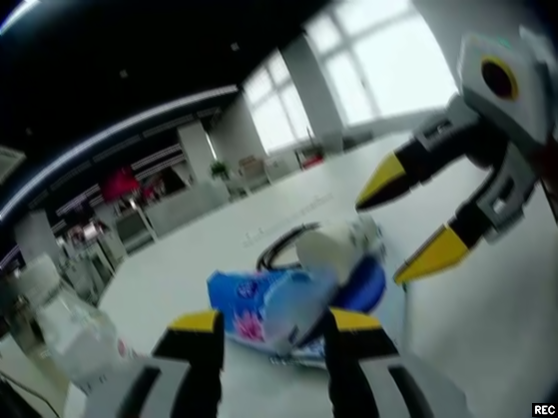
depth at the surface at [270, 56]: 3.27 meters
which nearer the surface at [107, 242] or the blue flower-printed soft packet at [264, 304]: the blue flower-printed soft packet at [264, 304]
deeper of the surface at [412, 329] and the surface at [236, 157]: the surface at [236, 157]
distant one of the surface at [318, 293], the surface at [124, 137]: the surface at [124, 137]
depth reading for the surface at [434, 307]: 0.14 meters
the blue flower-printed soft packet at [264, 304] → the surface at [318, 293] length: 0.06 meters
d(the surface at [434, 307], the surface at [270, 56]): 4.35 meters
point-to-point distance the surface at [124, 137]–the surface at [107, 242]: 2.43 meters
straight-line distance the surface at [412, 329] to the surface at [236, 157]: 5.92 meters
